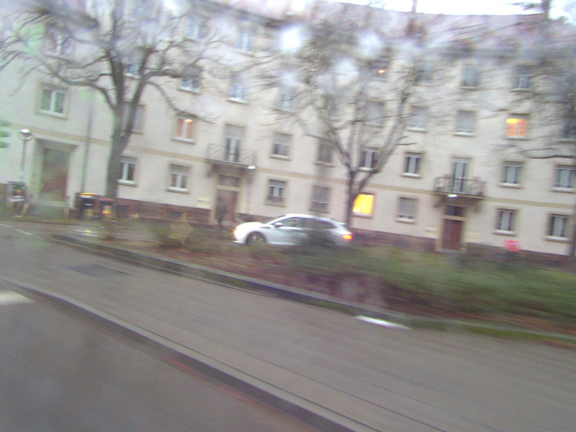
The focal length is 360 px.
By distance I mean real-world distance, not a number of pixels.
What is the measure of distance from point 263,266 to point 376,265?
338cm

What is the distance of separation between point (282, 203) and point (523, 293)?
19537 millimetres

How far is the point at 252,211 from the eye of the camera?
2412cm

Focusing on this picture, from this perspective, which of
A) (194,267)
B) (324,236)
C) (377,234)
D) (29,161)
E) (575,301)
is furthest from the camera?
(377,234)

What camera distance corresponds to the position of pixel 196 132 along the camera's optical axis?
2332cm

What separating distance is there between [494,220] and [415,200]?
5.21 metres

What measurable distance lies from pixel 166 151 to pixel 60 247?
13.9 m

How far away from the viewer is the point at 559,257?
69.8ft

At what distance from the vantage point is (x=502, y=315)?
528cm

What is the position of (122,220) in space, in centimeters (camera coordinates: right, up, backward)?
(-849, -23, -1928)

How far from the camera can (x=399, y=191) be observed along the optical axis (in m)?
24.2

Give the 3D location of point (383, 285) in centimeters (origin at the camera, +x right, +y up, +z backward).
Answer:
(152, -107, -564)

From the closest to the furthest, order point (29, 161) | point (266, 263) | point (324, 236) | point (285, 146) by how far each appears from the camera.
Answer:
point (324, 236)
point (266, 263)
point (29, 161)
point (285, 146)

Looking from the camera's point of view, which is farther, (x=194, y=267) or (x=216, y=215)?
(x=216, y=215)

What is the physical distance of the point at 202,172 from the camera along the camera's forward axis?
76.9ft

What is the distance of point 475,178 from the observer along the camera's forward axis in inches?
884

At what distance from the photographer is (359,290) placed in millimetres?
5730

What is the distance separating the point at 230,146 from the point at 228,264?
21.1 m

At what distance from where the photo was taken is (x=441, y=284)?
5.65 m

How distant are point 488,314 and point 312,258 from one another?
3457 mm

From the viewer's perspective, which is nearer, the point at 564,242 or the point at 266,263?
the point at 266,263

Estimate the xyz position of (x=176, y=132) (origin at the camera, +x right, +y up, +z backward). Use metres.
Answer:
(-6.92, 5.04, -23.38)

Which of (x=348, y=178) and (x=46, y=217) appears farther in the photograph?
(x=348, y=178)
